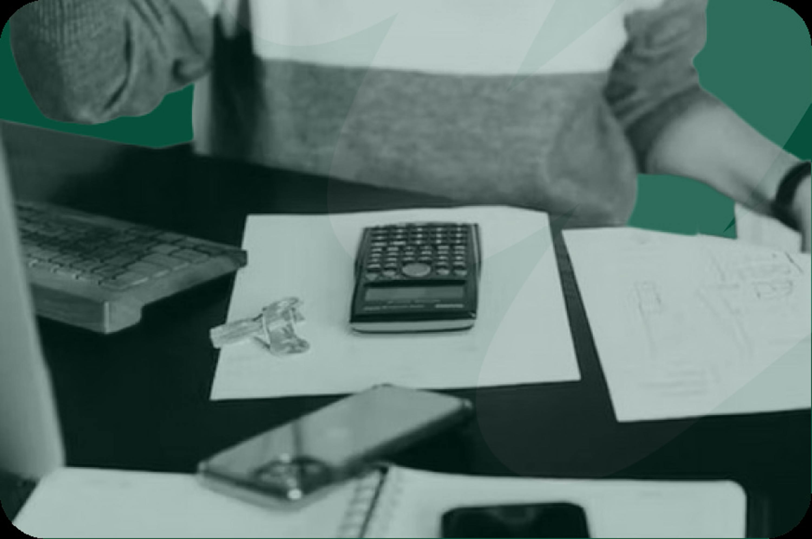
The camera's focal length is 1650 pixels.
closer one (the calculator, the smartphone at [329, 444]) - The smartphone.
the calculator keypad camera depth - 108 cm.
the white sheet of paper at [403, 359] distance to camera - 99 cm.
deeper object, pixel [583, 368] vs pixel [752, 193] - Pixel [752, 193].
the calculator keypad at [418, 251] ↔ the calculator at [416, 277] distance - 4 cm.
